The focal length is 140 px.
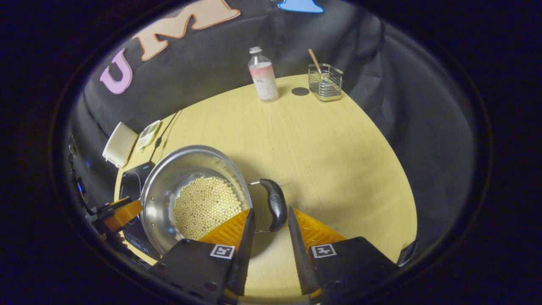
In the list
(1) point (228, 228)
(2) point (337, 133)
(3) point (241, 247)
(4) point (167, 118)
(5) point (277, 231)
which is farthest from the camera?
(4) point (167, 118)

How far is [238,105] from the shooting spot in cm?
39.3

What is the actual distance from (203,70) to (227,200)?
483mm

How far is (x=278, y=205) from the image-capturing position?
0.451 ft

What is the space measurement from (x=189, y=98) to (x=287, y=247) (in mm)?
629

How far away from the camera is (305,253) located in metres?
0.064

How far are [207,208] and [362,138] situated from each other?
0.374 meters

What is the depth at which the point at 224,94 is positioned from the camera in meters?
0.458

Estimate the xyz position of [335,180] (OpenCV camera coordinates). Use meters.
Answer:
(0.116, 0.051, 0.223)

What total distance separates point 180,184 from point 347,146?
15.32 inches

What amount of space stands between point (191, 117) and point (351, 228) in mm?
577

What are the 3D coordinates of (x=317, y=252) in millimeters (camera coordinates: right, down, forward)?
(28, 67, 59)

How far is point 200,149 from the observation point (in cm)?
22.5

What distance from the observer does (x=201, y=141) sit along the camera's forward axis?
13.15 inches

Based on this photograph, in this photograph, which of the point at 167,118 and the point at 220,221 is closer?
the point at 220,221

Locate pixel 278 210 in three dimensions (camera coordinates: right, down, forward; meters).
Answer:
(0.008, 0.066, 0.135)

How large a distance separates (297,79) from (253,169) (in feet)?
1.374

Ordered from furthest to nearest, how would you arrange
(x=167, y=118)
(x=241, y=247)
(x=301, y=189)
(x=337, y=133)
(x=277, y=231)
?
(x=167, y=118), (x=337, y=133), (x=301, y=189), (x=277, y=231), (x=241, y=247)

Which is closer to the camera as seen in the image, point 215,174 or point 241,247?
point 241,247

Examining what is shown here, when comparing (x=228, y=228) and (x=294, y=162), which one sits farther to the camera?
(x=294, y=162)

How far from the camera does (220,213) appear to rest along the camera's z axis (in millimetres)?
223

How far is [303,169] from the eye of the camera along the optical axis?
246 millimetres

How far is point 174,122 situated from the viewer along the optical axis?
0.441m
